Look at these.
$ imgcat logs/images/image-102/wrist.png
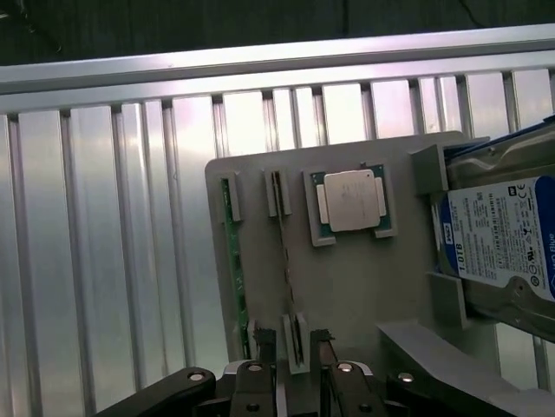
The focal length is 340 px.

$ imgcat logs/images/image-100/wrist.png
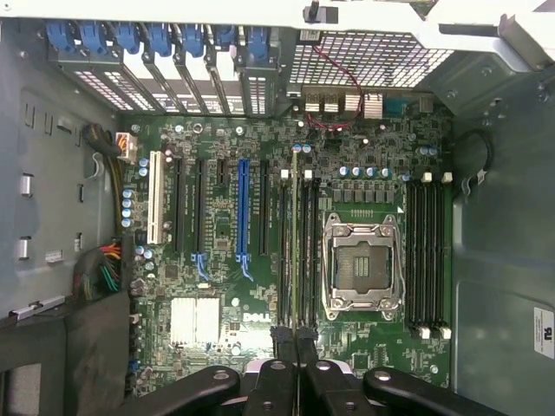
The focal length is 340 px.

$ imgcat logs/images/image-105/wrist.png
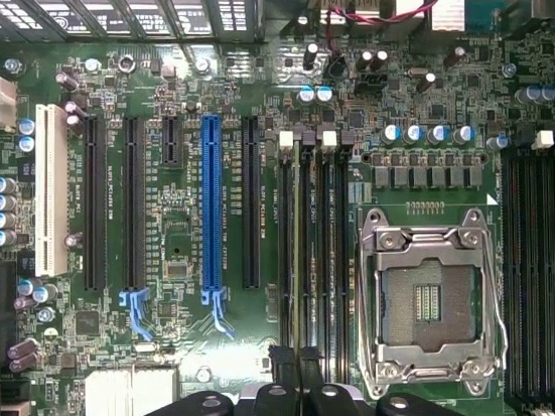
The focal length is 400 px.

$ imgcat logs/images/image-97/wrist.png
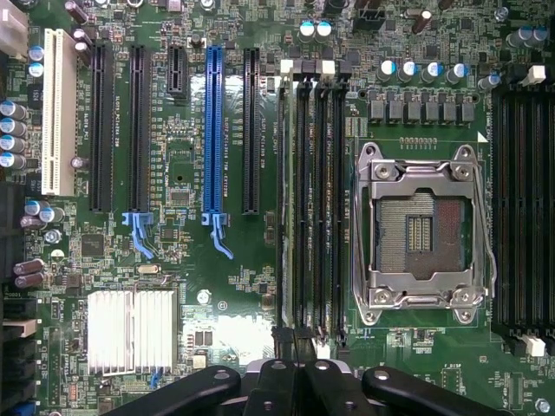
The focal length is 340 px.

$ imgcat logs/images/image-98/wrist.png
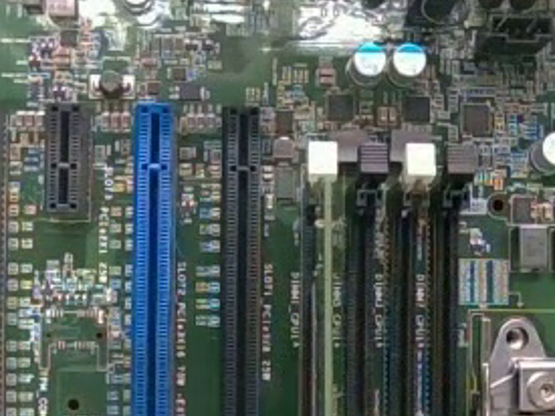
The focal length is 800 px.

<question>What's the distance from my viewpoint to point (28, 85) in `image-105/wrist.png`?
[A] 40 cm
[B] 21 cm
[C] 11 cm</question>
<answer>[B] 21 cm</answer>
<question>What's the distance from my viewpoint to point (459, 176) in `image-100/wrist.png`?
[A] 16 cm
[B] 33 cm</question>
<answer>[B] 33 cm</answer>
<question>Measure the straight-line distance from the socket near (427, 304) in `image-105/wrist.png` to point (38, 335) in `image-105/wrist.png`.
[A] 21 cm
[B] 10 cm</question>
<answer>[A] 21 cm</answer>
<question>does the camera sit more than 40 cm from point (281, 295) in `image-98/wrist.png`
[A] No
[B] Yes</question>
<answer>[A] No</answer>
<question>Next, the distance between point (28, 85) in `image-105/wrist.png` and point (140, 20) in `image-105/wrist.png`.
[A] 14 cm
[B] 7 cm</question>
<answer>[B] 7 cm</answer>
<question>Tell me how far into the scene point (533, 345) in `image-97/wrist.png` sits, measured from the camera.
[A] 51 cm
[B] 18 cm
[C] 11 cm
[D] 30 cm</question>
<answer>[B] 18 cm</answer>
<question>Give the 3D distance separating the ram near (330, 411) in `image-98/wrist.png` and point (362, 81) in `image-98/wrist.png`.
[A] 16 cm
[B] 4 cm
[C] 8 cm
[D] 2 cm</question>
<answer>[C] 8 cm</answer>
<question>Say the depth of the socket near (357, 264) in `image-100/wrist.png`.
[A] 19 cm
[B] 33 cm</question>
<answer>[B] 33 cm</answer>
